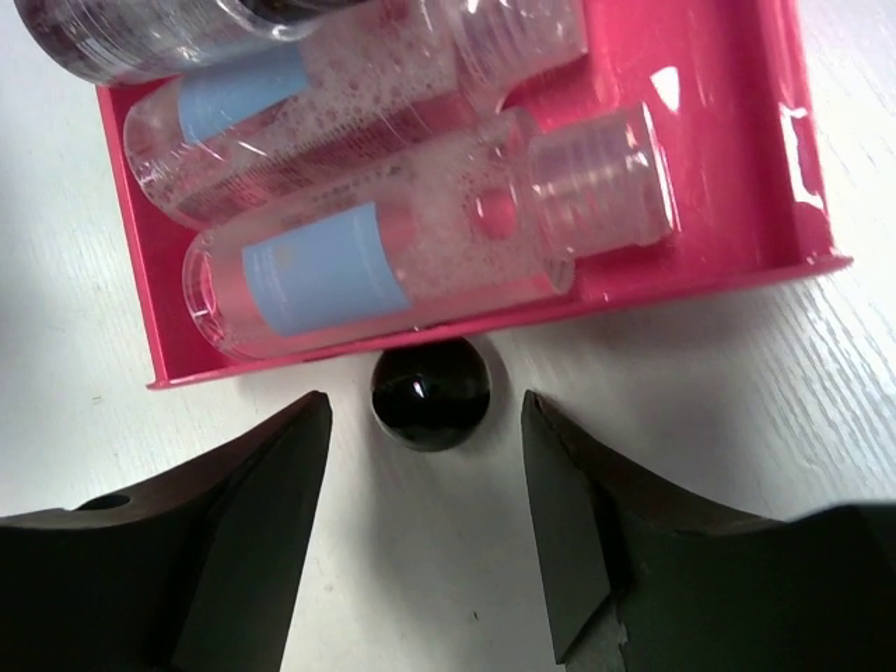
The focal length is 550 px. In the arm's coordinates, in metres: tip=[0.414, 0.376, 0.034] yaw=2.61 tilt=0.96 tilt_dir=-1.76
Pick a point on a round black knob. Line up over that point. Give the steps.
Round black knob: at (430, 391)
Going straight down, the gripper lands at: (425, 405)
Gap right in the picture ≈ 0.013 m
Gap up in the picture ≈ 0.006 m
Picture right, in the arm's axes = (cos(yaw), sin(yaw)) = (cos(2.61), sin(2.61)) = (-0.862, 0.507)
Picture up, in the arm's axes = (-sin(yaw), cos(yaw)) = (-0.507, -0.862)
Move = gap right × picture right + gap up × picture up = 0.013 × (-0.862, 0.507) + 0.006 × (-0.507, -0.862) = (-0.014, 0.001) m
Goal = tip + move = (0.414, 0.376) + (-0.014, 0.001) = (0.400, 0.377) m
Distance to move = √((-0.014)² + 0.001²) = 0.014 m
Lined up already (within 0.02 m)? 0.014 < 0.02, so yes
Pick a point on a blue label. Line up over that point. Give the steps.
Blue label: at (318, 276)
Going straight down, the gripper lands at: (425, 405)
Gap right in the picture ≈ -0.007 m
Gap up in the picture ≈ 0.032 m
Picture right, in the arm's axes = (cos(yaw), sin(yaw)) = (cos(2.61), sin(2.61)) = (-0.862, 0.507)
Picture up, in the arm's axes = (-sin(yaw), cos(yaw)) = (-0.507, -0.862)
Move = gap right × picture right + gap up × picture up = -0.007 × (-0.862, 0.507) + 0.032 × (-0.507, -0.862) = (-0.010, -0.031) m
Goal = tip + move = (0.414, 0.376) + (-0.010, -0.031) = (0.404, 0.345) m
Distance to move = √((-0.010)² + (-0.031)²) = 0.033 m
Lined up already (within 0.02 m)? 0.033 ≥ 0.02, so no
